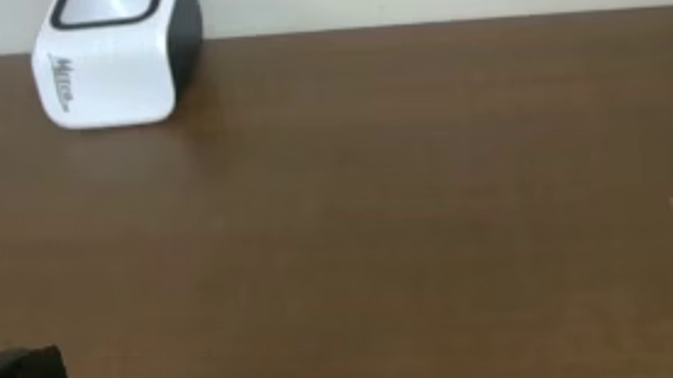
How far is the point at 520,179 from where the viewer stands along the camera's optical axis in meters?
0.43

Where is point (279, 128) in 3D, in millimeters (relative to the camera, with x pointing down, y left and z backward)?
(-41, 35, -521)

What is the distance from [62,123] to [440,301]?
31.4 cm

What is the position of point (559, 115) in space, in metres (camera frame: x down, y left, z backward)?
(-0.045, -0.139, -0.476)

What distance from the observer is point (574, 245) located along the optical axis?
14.85 inches

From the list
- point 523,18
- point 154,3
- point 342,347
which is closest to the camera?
point 342,347

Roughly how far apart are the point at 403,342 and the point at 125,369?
12.0 centimetres

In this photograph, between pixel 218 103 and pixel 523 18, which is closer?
pixel 218 103

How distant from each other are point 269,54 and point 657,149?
0.31m

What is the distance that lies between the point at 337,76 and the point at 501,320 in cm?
27.3

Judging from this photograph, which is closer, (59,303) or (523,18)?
(59,303)

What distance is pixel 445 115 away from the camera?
0.50 m

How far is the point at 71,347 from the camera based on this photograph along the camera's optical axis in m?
0.38

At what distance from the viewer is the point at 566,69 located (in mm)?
526

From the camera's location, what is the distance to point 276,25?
2.128ft

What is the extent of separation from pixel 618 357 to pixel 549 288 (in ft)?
0.16

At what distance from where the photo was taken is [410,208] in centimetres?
42.5

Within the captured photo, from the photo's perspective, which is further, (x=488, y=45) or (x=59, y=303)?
(x=488, y=45)

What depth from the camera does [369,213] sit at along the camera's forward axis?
0.43 m

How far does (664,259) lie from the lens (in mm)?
356

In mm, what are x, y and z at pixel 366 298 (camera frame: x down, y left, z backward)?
(50, -16, -373)

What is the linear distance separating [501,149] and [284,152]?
0.13m

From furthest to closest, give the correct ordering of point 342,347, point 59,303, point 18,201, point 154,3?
point 154,3
point 18,201
point 59,303
point 342,347
